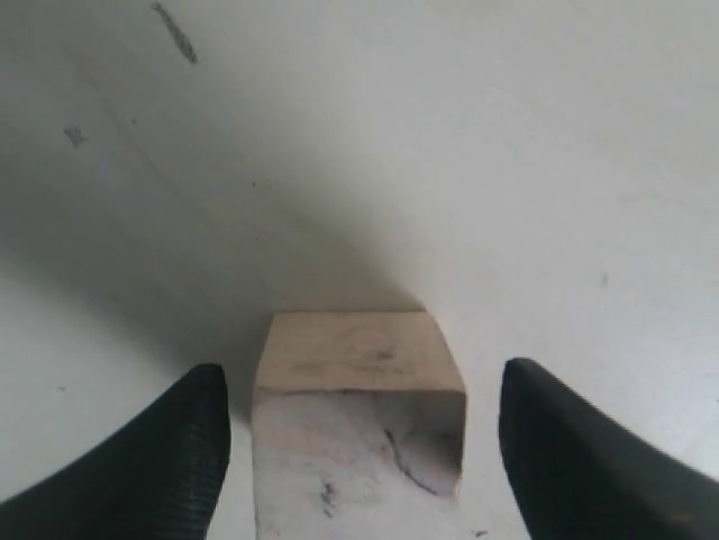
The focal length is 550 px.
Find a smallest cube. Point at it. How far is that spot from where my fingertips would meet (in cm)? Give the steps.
Where the fingertips would meet: pixel (365, 405), depth ~ 12.0 cm
Smallest cube: pixel (360, 405), depth ~ 10.3 cm
Ahead = object depth - fingertip depth = 10.3 - 12.0 = -1.7 cm
Right of the fingertips ~ -0.1 cm
Down from the fingertips ~ -0.5 cm
Straight-line distance = sqrt(ahead**2 + right**2 + down**2) = sqrt((-1.7)**2 + (-0.1)**2 + (-0.5)**2) = 1.8 cm
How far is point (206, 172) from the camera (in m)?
0.129
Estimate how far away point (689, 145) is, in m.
0.132
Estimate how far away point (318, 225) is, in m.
0.134
